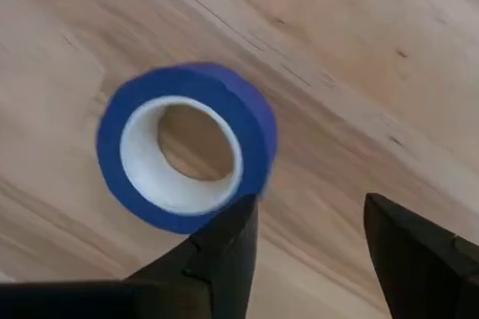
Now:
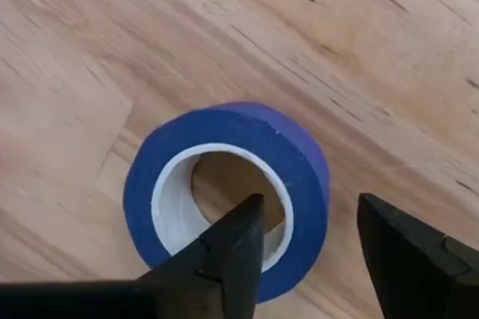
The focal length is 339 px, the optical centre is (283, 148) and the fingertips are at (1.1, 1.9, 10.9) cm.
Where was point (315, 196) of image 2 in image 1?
[261, 146]
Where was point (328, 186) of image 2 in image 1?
[276, 139]
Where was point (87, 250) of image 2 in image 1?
[69, 201]
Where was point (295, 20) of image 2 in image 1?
out of view
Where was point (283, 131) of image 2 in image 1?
[236, 91]
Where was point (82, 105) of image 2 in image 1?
[59, 69]
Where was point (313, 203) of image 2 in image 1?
[259, 152]
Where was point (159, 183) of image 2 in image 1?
[126, 130]
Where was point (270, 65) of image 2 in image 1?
[229, 35]
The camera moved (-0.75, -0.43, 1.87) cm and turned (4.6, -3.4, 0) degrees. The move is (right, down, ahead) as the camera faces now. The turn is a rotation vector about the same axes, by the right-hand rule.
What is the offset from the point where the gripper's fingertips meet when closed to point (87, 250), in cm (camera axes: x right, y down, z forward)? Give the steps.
Same point in image 1: (69, 201)
Lens distortion: small
With the camera's turn undone = (69, 201) rotated by (-4.6, 3.4, 0) degrees = (93, 227)
Parallax in y = 227 - 250 = -23 px
Pixels from centre = 227 - 148 = 79 px
Depth = (focal length * move down - pixels from centre * move ahead) / parallax = (339 * (-0.43) - 79 * 1.87) / (-23) = (-145.77 - 147.73) / (-23) = -293.5 / (-23) = 12.8 cm
Right of the camera = (x - centre x) * depth / focal length = (87 - 283) * 12.8 / 339 = -7.4 cm
Down from the camera = (y - centre y) * depth / focal length = (250 - 148) * 12.8 / 339 = 3.9 cm
Offset = (right, down, depth) - fingertips = (-7.4, 3.9, 12.8) - (1.1, 1.9, 10.9) = (-8.5, 2.0, 1.9) cm
Between the fingers? no
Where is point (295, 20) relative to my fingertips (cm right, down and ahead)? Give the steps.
Same point in image 1: out of view, so can't triangulate
Depth by eye ≈ 10.5 cm
Right of the camera = (x - centre x) * depth / focal length = (295 - 283) * 10.5 / 339 = 0.4 cm
Down from the camera = (y - centre y) * depth / focal length = (20 - 148) * 10.5 / 339 = -4.0 cm
Offset = (right, down, depth) - fingertips = (0.4, -4.0, 10.5) - (1.1, 1.9, 10.9) = (-0.7, -5.9, -0.4) cm
Between the fingers? no
